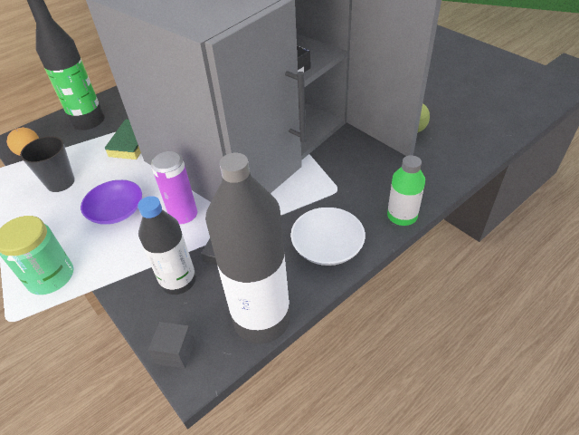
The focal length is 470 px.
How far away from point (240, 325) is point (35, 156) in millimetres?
569

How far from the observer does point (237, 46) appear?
0.66 m

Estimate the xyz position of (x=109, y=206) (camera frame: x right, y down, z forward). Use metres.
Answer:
(-0.343, -0.022, 0.896)

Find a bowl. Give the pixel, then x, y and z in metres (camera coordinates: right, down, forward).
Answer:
(327, 236), at (0.067, 0.033, 0.819)

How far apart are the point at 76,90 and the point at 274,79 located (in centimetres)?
50.8

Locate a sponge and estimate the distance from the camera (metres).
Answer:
(123, 143), 0.991 metres

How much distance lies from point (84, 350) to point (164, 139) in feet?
3.73

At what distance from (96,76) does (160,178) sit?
66.9 centimetres

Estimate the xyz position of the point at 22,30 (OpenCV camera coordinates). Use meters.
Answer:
(-0.625, -0.437, 1.097)

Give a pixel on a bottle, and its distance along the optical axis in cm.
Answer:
[166, 247], 67.4 cm

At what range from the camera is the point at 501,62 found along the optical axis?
1186 mm

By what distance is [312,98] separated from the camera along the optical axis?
1057 millimetres

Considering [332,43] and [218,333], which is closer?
[218,333]

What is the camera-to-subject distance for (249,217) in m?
0.51

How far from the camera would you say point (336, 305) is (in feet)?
2.46

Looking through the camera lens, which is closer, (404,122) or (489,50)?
(404,122)

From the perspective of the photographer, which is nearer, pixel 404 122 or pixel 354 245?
pixel 354 245

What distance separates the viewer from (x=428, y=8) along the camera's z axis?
2.424 ft

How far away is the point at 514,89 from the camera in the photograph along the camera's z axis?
3.620ft

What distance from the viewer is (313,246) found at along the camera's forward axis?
2.641 ft
